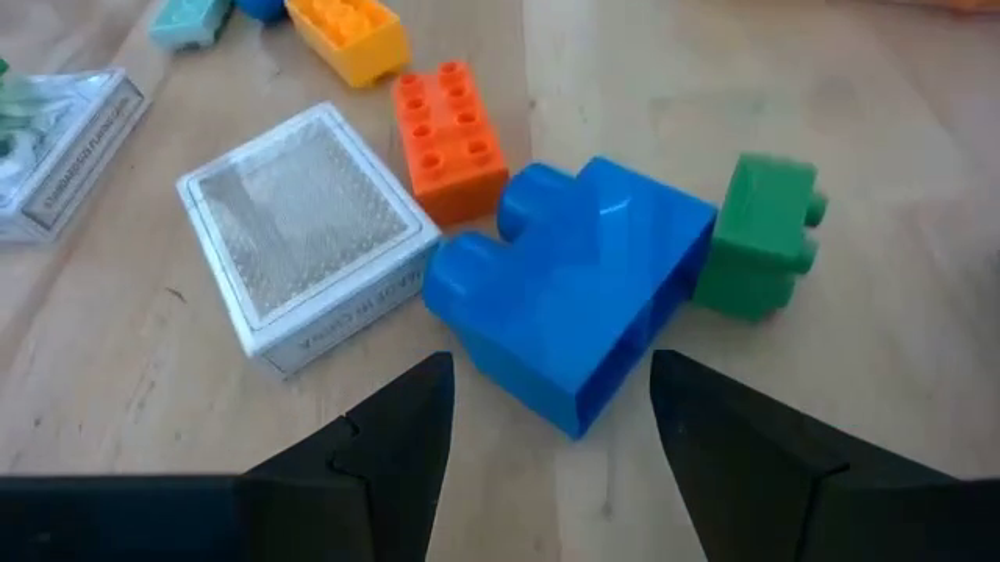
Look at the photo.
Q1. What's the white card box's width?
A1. 6.6 cm

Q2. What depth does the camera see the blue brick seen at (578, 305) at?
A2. 11.9 cm

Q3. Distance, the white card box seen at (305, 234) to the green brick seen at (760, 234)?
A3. 13.3 cm

